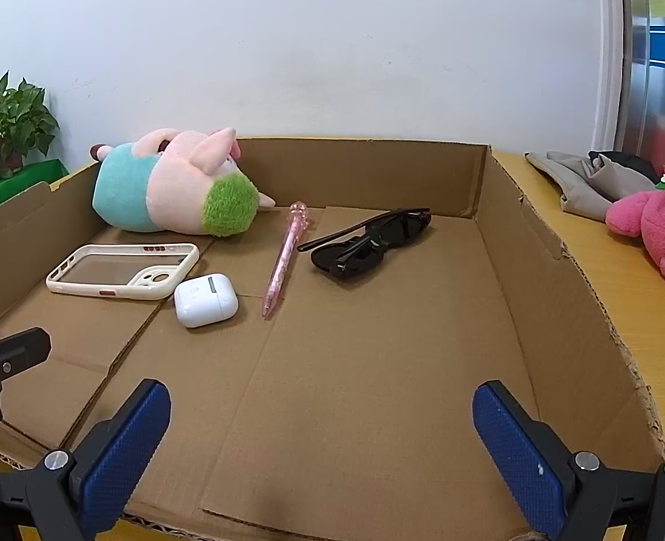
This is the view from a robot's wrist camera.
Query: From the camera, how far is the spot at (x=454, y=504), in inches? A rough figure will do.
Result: About 5 inches.
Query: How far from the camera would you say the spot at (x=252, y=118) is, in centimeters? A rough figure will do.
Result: About 85 centimeters.
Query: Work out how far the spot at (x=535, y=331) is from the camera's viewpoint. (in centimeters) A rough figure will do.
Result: About 20 centimeters.
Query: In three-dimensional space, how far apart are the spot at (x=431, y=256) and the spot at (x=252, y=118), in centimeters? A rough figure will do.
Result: About 71 centimeters.
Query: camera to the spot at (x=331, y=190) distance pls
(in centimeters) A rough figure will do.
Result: About 40 centimeters.
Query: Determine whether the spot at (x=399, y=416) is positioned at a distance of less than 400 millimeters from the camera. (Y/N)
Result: Y.
